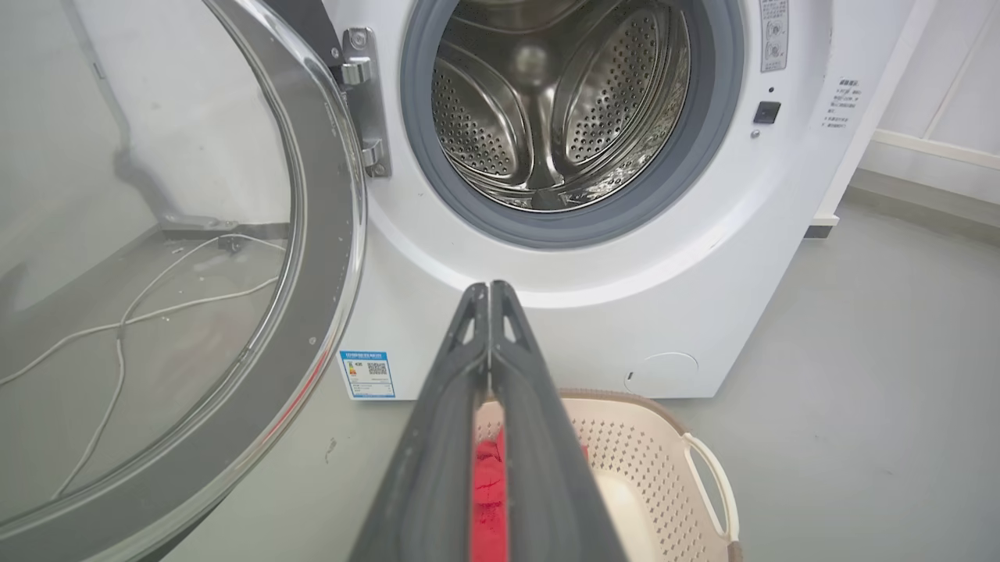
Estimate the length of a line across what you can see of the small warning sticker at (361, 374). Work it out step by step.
Actual size ≈ 6.7 cm
Opposite edges: (346, 374), (390, 374)
Size in pixels = 390 - 346 = 44 px
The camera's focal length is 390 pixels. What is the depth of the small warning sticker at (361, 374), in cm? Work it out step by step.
Distance from the camera = focal length * actual size / size in pixels = 390 * 6.7 / 44 = 59.4 cm
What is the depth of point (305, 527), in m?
0.505
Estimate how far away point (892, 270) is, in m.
1.020
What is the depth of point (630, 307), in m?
0.518
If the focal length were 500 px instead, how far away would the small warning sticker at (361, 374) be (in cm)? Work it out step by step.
Distance from the camera = focal length * actual size / size in pixels = 500 * 6.7 / 44 = 76.1 cm
